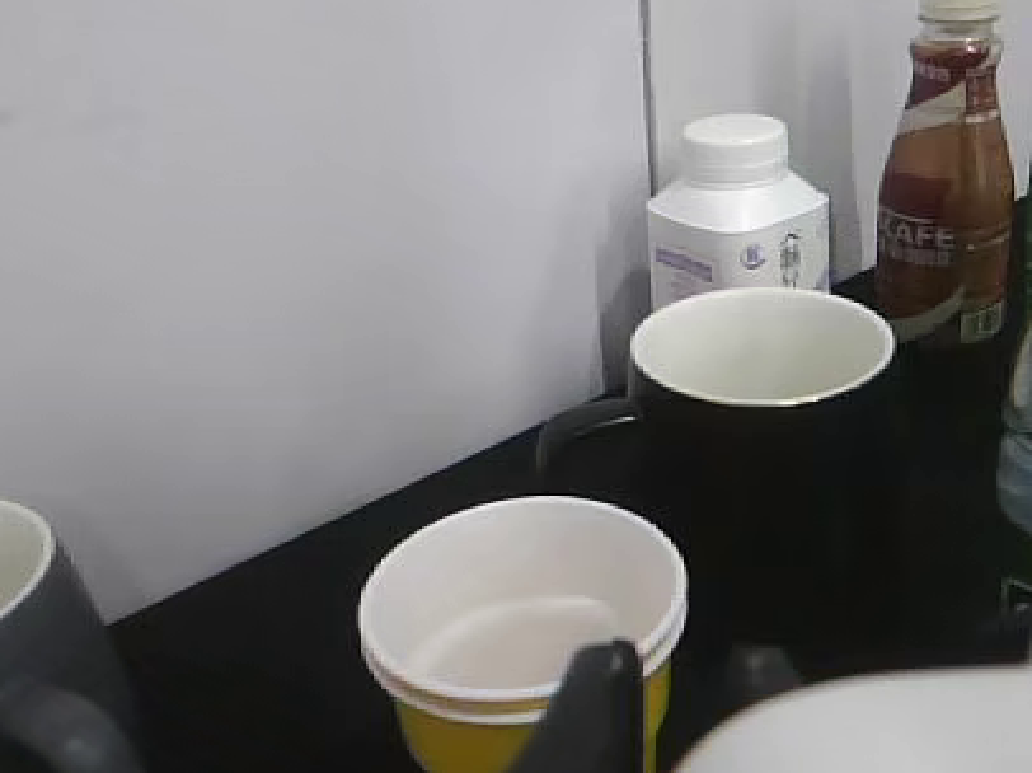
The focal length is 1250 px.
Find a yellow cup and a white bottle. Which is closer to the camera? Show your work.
Yellow cup: at (479, 611), depth ≈ 28.3 cm
White bottle: at (738, 222), depth ≈ 41.2 cm
Compare the depths: 28.3 < 41.2
Closer to the camera: yellow cup
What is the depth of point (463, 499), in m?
0.43
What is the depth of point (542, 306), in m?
0.46
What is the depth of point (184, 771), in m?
0.32
